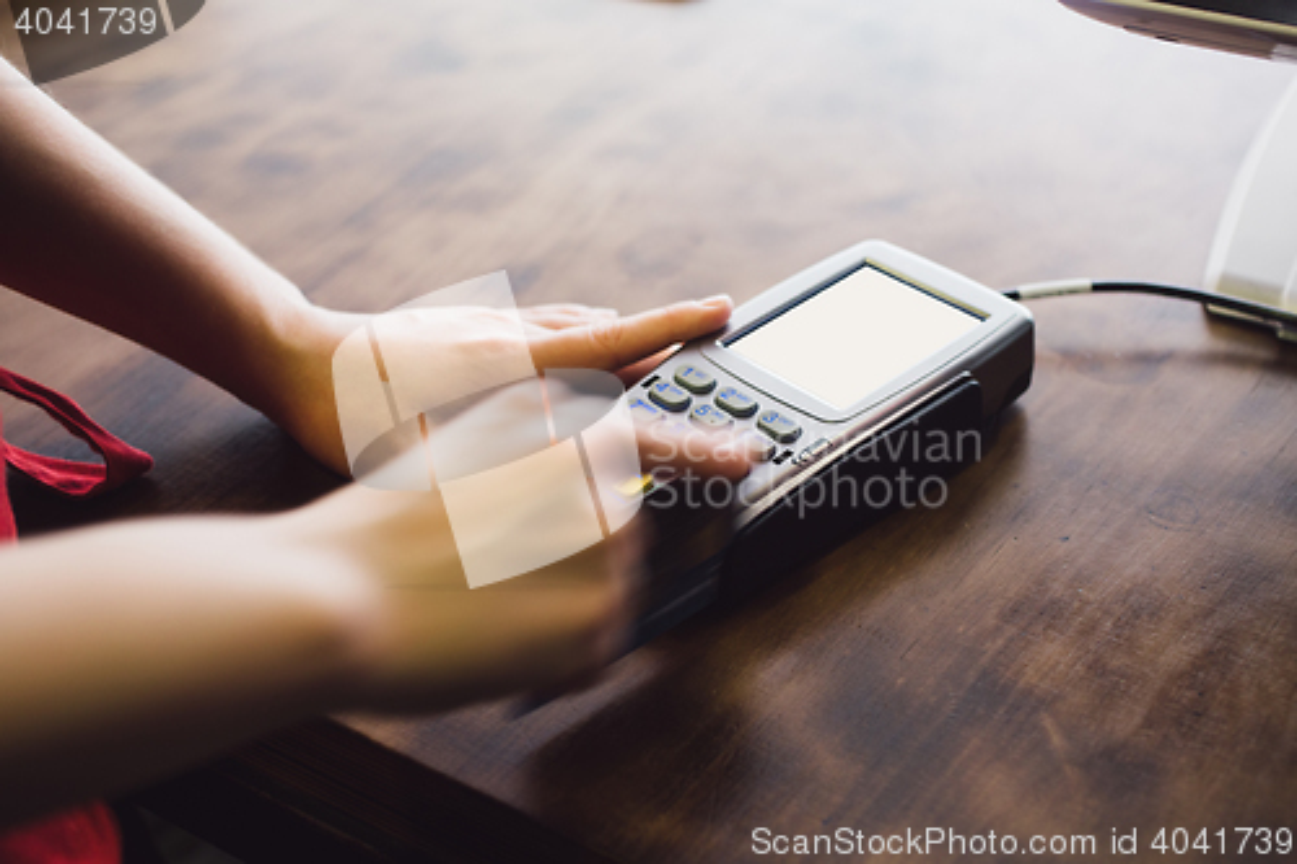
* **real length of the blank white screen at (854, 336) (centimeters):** 8.1
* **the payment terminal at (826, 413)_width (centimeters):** 8.2
